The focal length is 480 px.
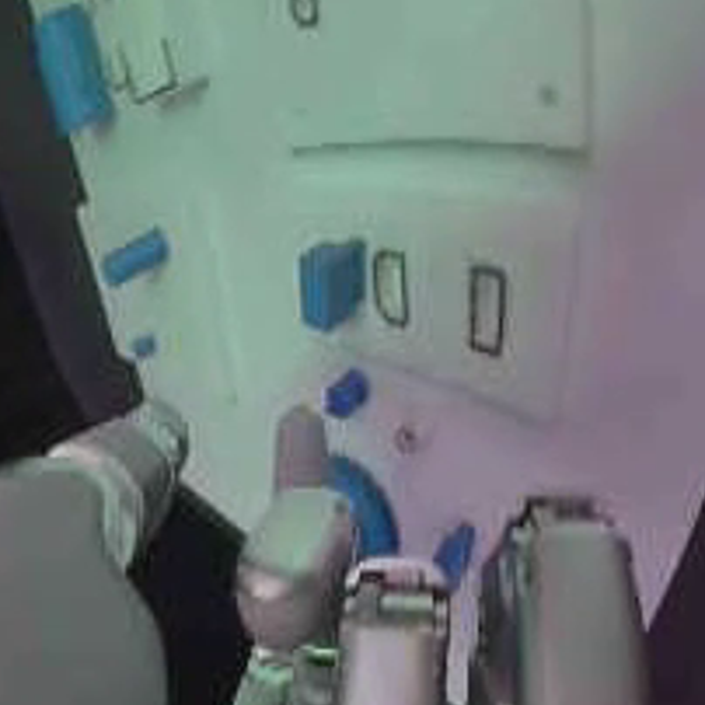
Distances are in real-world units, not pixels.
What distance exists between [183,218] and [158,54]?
0.082m

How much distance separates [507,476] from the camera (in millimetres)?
186

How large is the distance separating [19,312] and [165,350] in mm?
440

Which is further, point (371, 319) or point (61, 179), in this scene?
point (61, 179)

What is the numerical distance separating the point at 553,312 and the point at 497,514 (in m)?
0.076

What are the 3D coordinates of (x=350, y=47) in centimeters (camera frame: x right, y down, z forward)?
(0.4, -8.4, 15.9)

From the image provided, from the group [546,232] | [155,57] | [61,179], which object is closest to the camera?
[546,232]

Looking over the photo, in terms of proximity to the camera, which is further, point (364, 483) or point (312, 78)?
point (364, 483)

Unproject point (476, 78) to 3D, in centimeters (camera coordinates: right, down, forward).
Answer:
(3.9, -6.5, 13.8)

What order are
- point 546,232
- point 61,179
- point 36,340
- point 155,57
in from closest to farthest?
1. point 546,232
2. point 155,57
3. point 61,179
4. point 36,340

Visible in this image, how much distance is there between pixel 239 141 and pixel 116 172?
131 mm

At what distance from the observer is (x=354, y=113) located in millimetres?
168

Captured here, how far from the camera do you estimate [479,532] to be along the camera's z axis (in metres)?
0.204

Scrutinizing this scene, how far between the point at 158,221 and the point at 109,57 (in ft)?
0.285

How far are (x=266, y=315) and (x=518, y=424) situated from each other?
0.430ft

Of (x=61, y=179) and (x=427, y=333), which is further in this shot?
(x=61, y=179)

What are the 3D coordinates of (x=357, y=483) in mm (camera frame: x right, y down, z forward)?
(3, 52, 238)

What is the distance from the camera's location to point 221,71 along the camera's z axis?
20.8cm

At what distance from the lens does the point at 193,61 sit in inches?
8.06

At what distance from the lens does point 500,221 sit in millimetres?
154

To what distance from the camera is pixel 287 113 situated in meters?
0.186

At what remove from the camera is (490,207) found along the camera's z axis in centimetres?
15.5

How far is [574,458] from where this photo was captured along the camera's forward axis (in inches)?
6.40
